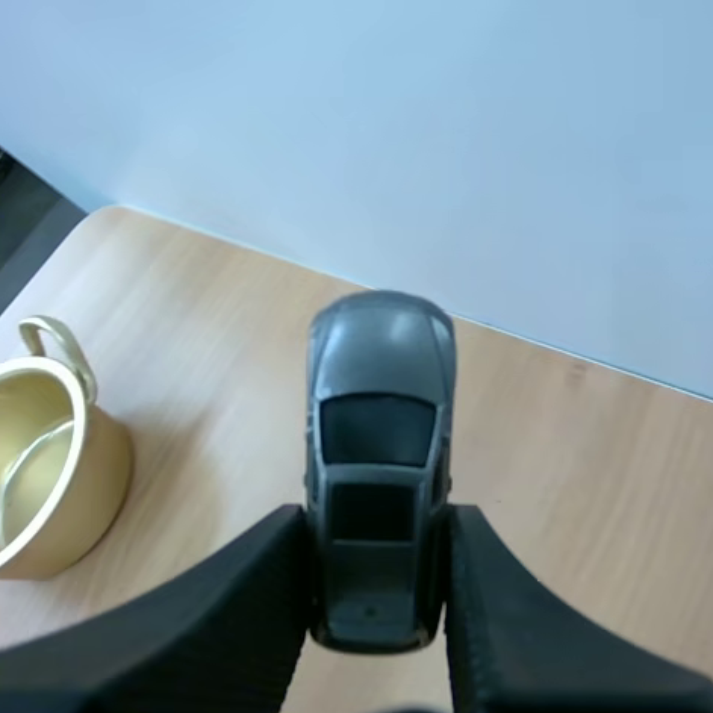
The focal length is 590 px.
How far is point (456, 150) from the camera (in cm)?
24.0
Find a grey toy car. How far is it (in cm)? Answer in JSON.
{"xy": [379, 454], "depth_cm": 9.8}
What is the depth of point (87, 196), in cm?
58.6
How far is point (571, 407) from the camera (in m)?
0.353
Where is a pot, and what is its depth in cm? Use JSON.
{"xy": [17, 470], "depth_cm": 45.5}
